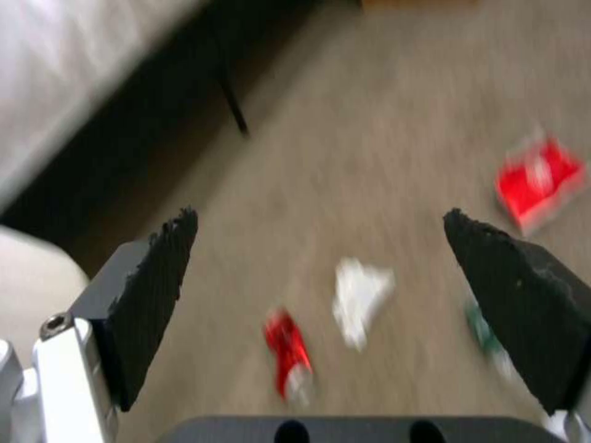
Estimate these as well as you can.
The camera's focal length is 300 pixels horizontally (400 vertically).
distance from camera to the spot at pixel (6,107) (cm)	45.3
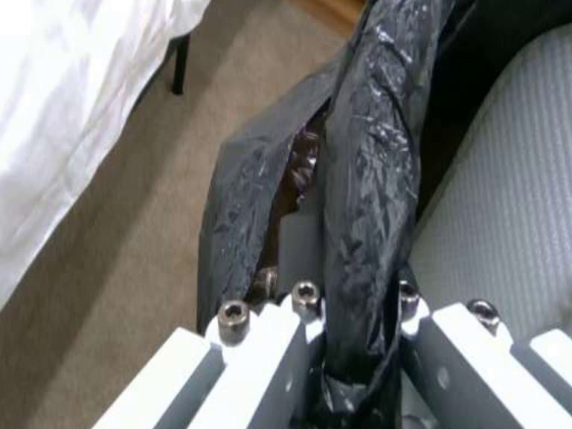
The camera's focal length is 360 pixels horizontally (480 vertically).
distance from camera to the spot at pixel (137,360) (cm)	60.2
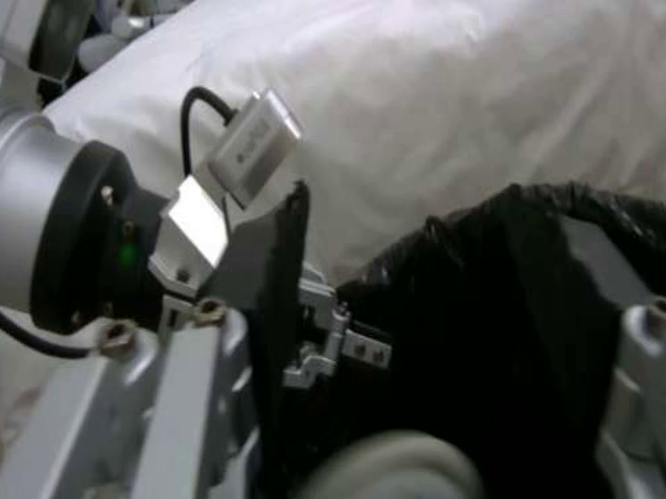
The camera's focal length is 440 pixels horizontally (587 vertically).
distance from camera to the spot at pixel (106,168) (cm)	23.7
